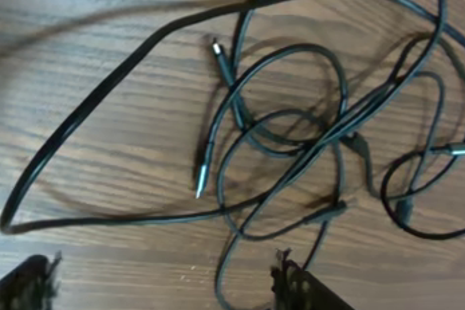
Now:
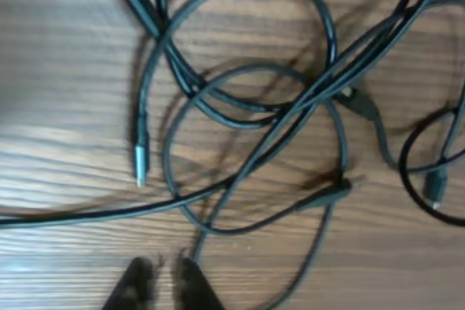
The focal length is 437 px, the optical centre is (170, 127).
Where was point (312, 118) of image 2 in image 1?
[323, 153]
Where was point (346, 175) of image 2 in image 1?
[341, 197]
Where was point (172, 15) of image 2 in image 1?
[242, 71]
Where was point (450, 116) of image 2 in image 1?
[417, 157]
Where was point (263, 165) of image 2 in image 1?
[286, 187]
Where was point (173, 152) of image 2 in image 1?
[224, 172]
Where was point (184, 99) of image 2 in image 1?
[237, 133]
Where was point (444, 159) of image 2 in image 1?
[411, 190]
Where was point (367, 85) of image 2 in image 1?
[363, 130]
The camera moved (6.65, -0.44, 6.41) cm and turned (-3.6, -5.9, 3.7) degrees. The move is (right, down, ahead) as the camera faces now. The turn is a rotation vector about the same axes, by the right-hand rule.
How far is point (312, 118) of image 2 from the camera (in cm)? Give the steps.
Match in image 1: (323, 153)
Lens distortion: small
With the camera's turn undone = (323, 153) rotated by (3.6, 5.9, -3.7) degrees = (376, 114)
Shift in x = 376 − 312 = 64 px
Pixels from centre = 376 − 170 = 206 px
Depth = (focal length × move right − pixels from centre × move ahead) / shift = (437 × 6.65 − 206 × 6.41) / 64 = (2906.05 − 1320.46) / 64 = 1585.59 / 64 = 24.8 cm
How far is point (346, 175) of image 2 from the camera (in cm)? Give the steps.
Match in image 1: (341, 197)
Lens distortion: small
With the camera's turn undone = (341, 197) rotated by (3.6, 5.9, -3.7) degrees = (397, 159)
Shift in x = 397 − 346 = 51 px
Pixels from centre = 397 − 170 = 227 px
Depth = (focal length × move right − pixels from centre × move ahead) / shift = (437 × 6.65 − 227 × 6.41) / 51 = (2906.05 − 1455.07) / 51 = 1450.98 / 51 = 28.5 cm
